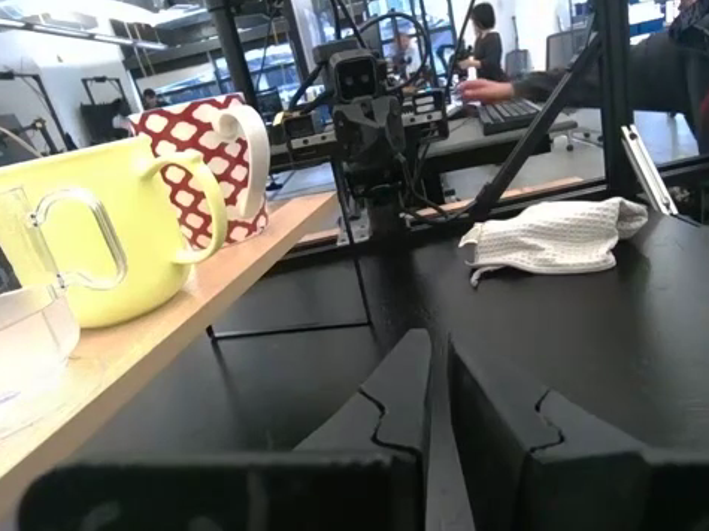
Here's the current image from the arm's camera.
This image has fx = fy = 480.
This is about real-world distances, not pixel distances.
The vector from pixel column 487, row 272 to pixel column 288, row 236 has a length of 28.4 cm.
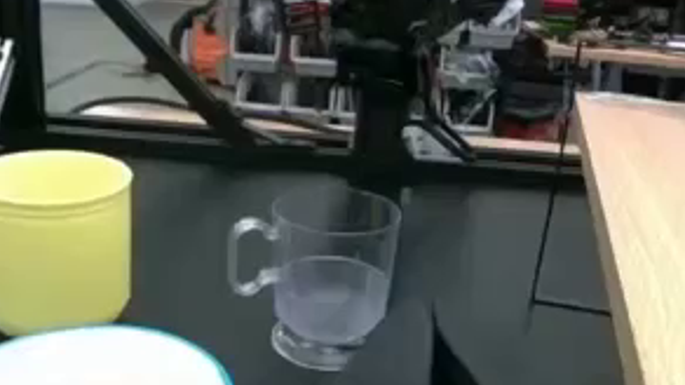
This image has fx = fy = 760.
The vector from pixel column 141, row 294 to pixel column 38, row 31 has a length of 38.6 cm.
